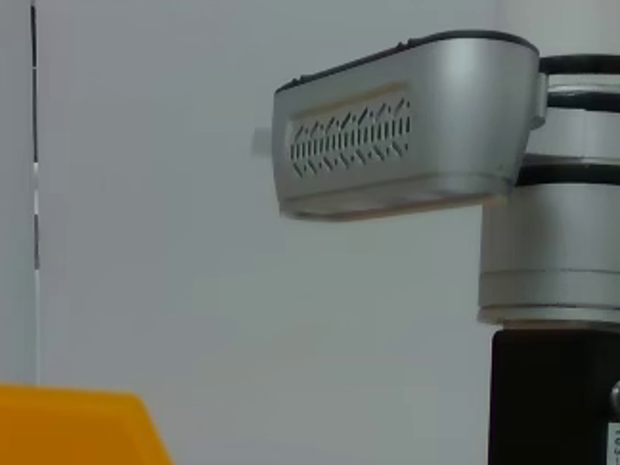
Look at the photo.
1. ok so point 446,314 and point 456,43, which one is further away from the camera in this shot
Point 446,314, by depth.
2. ok so point 567,351 and point 387,408, which one is further away from the camera in this shot
Point 387,408, by depth.
3. Point 349,314 — depth? Answer in centimetres. Round it.
Roughly 85 cm.
4. From this vantage point, how far off is point 64,0? Answer in centimetres. Round it.
I'd say 90 cm.
5. Please tell me the depth of point 332,23 as seen from the camera. Answer in centimetres. Round it.
85 cm from the camera.
